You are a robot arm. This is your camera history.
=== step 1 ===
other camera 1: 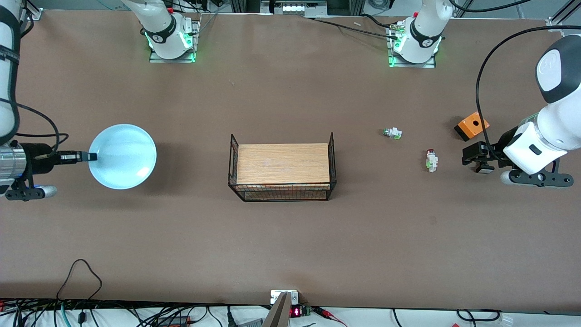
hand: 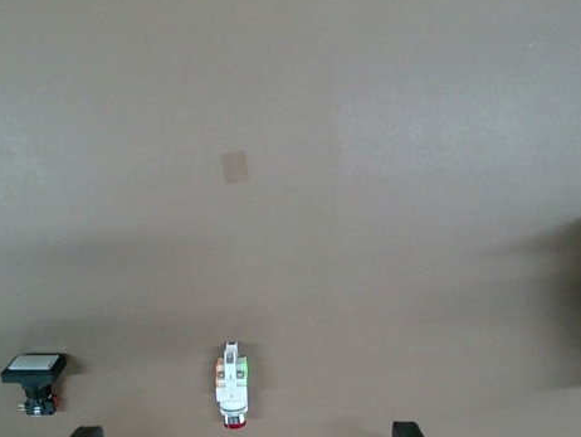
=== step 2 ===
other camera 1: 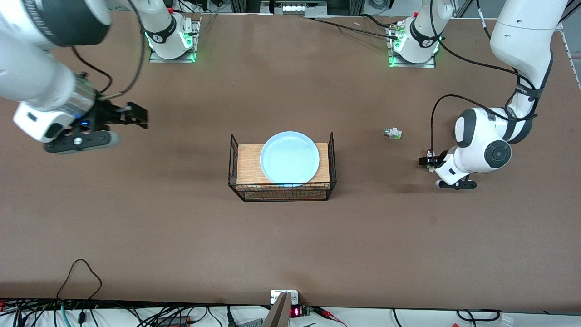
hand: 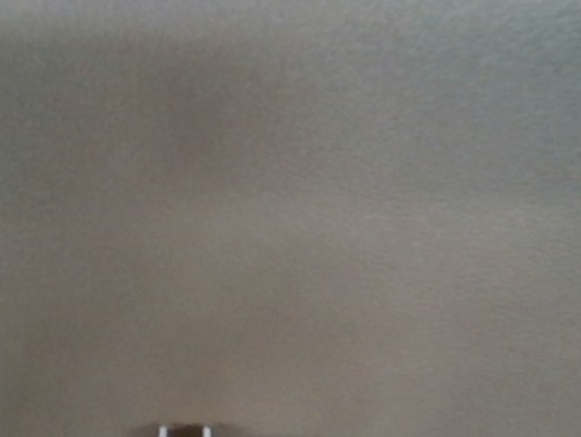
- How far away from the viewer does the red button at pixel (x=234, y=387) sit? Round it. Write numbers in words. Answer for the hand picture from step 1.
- forty-six centimetres
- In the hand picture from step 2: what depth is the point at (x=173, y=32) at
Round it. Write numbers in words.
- twelve centimetres
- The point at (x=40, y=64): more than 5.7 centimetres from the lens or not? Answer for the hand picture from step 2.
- yes
